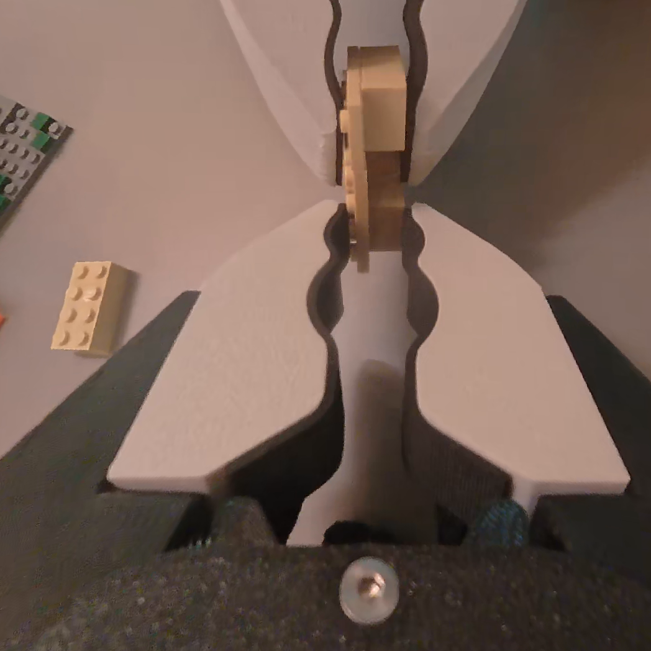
The point at <594, 26> nearer to the lens than the small tan lego assembly located at <373, 140>?
1) Yes
2) No
2) No

The point at <606, 104> nearer to the lens than the point at <356, 167>?
1) Yes
2) No
2) No

The point at <218, 36> nearer to the lens than the point at <300, 27>?
1) No
2) Yes
1) No

The point at <269, 0> nearer to the lens than the point at <421, 461>?
1) No
2) Yes
1) No

Now find how far the point at <594, 26> is from the small tan lego assembly located at <373, 140>.
1) 113 mm
2) 61 mm
3) 33 mm
4) 209 mm
1) 113 mm

